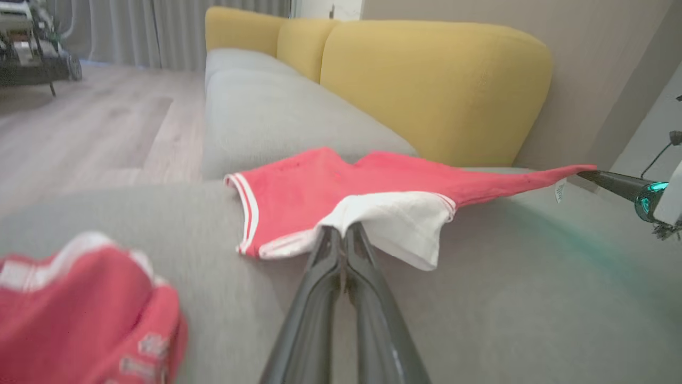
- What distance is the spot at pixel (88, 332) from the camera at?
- 0.137 metres
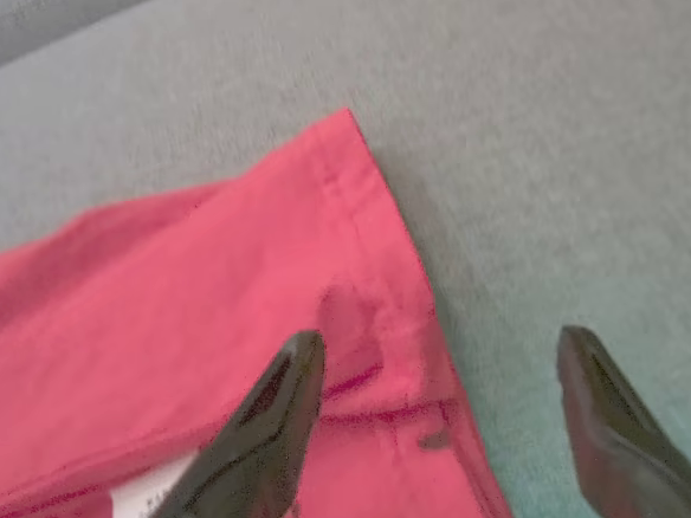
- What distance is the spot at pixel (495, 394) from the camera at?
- 0.145 metres
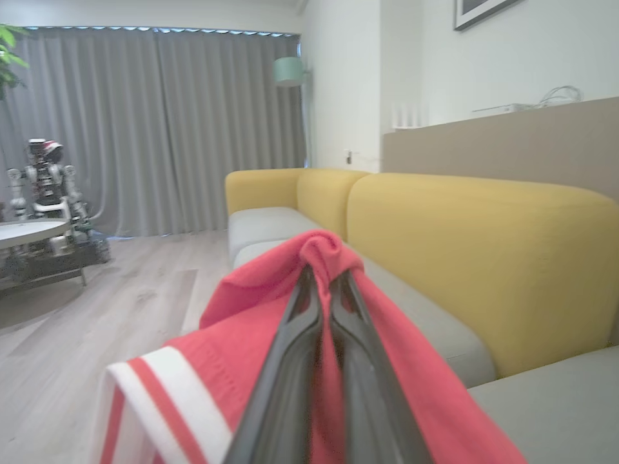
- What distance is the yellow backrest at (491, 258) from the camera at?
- 0.726 metres
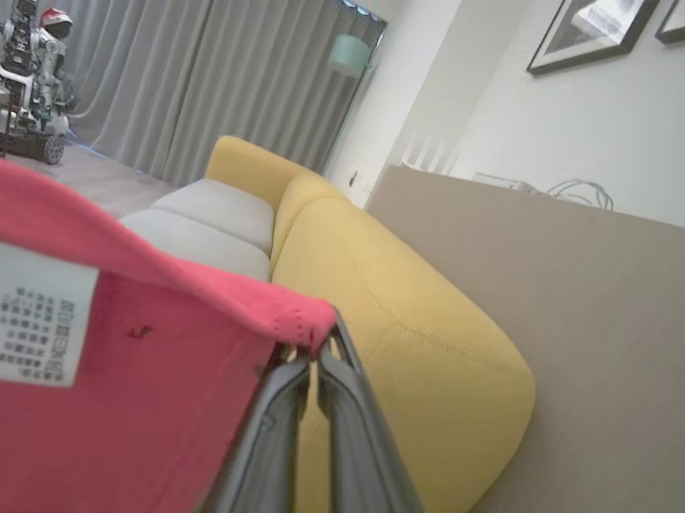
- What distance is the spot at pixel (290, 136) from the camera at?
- 3.458 metres
